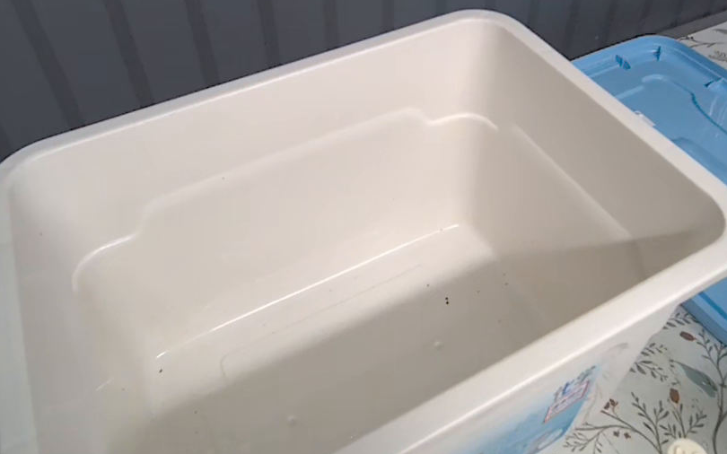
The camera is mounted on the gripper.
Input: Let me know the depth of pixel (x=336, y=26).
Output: 54.6 cm
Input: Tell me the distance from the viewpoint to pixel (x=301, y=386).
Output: 42.1 cm
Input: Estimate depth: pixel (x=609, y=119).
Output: 33.1 cm
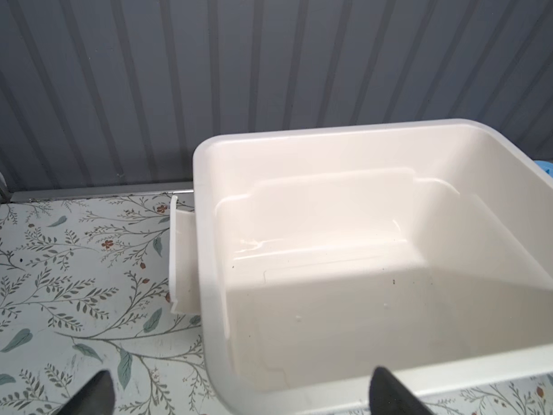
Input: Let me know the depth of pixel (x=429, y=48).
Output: 46.4 cm
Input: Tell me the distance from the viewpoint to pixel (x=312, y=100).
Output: 48.1 cm
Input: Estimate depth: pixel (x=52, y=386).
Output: 28.6 cm
